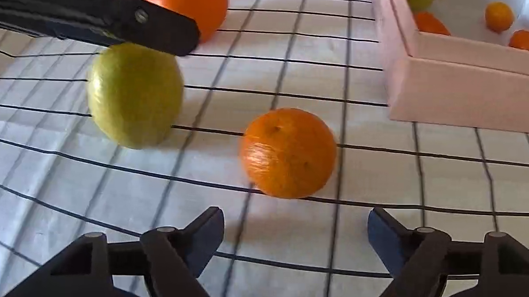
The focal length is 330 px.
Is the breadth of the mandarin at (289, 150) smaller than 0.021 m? No.
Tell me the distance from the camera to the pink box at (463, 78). Approx. 0.175 m.
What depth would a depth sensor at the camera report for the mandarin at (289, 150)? Approx. 0.145 m.
